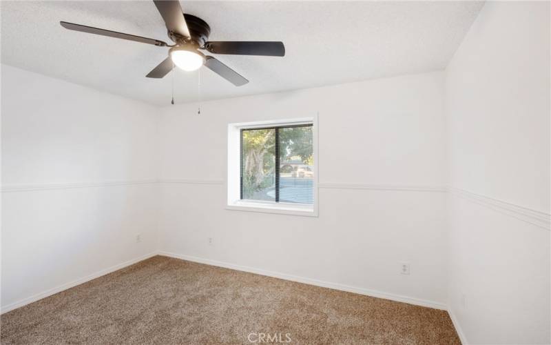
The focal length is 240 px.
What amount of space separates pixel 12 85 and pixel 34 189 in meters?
1.01

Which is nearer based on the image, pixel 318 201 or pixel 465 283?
pixel 465 283

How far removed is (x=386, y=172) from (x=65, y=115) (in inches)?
140

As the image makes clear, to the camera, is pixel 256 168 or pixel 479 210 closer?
pixel 479 210

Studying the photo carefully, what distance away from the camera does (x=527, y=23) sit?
1.02 m

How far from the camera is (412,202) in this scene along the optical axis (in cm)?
238

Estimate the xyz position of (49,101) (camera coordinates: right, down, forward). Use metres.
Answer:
(-2.40, -0.76, 2.52)

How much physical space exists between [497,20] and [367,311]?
2342mm

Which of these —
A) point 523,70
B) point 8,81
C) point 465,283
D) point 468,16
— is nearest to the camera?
point 523,70

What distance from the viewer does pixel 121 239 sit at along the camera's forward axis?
3.23 metres

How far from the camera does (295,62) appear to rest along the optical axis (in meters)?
2.13

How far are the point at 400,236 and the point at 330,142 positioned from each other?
1218 mm

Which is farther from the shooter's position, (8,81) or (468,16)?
(8,81)

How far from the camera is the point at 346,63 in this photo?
7.00 ft

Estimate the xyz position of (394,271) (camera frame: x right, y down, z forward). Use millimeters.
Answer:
(1220, 1015, 2439)

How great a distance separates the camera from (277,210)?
9.75ft

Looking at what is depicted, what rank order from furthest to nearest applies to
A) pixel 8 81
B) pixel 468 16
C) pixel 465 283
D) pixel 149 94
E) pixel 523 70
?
pixel 149 94 > pixel 8 81 > pixel 465 283 > pixel 468 16 > pixel 523 70

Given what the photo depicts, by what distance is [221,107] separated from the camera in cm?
330

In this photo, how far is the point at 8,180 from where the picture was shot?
88.5 inches

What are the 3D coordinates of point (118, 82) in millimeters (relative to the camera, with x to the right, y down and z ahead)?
(-1753, -1005, 2658)

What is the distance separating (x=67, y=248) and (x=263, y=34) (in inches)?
120

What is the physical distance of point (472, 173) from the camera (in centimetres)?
163

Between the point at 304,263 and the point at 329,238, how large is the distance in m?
0.45
